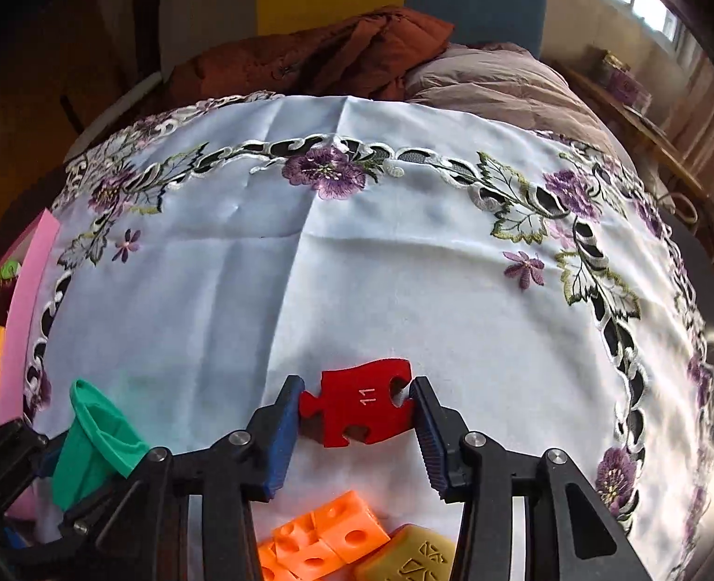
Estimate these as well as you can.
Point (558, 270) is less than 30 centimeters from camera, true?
yes
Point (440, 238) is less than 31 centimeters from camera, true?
yes
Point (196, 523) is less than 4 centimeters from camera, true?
no
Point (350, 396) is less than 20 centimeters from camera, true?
yes
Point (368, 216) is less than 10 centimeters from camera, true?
no
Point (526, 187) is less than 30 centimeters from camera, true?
yes
